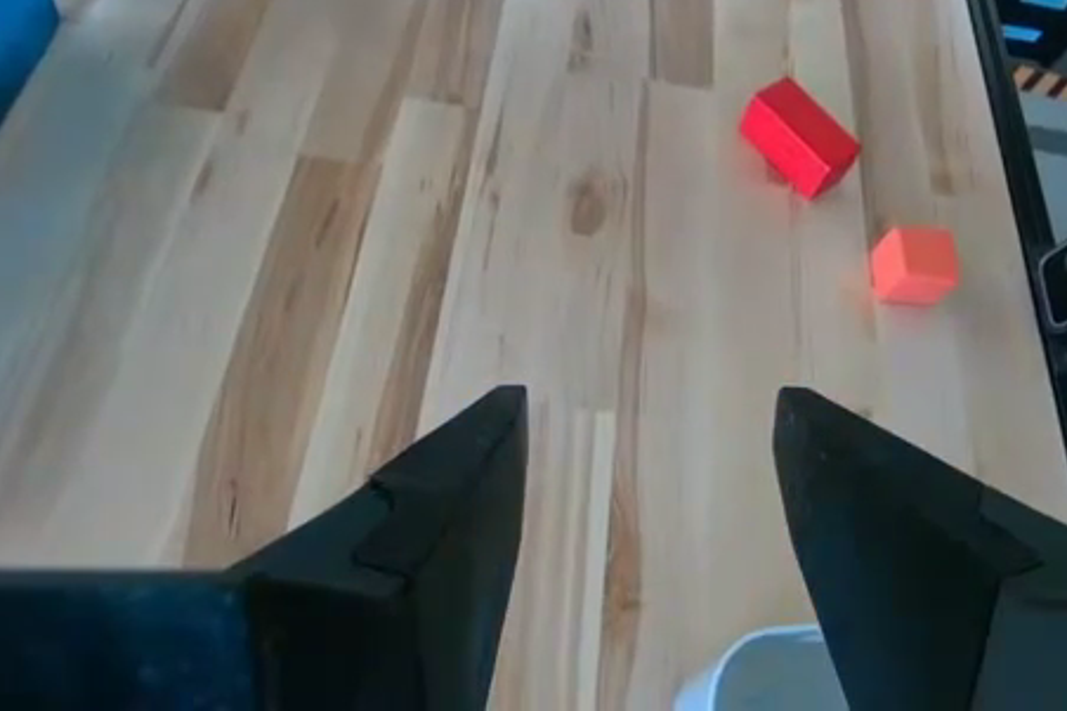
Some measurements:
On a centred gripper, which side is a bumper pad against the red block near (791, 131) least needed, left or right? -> Left.
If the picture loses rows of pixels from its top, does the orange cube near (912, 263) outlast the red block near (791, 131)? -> Yes.
